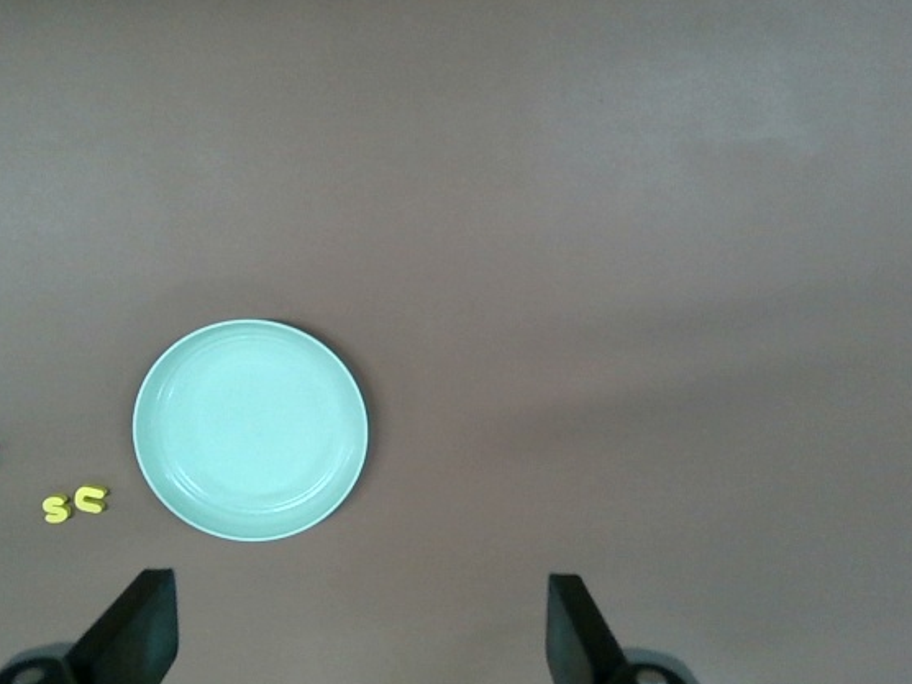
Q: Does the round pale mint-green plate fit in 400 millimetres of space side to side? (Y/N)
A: Y
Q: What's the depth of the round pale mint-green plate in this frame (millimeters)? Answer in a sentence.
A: From where the picture was taken, the round pale mint-green plate is about 563 millimetres away.
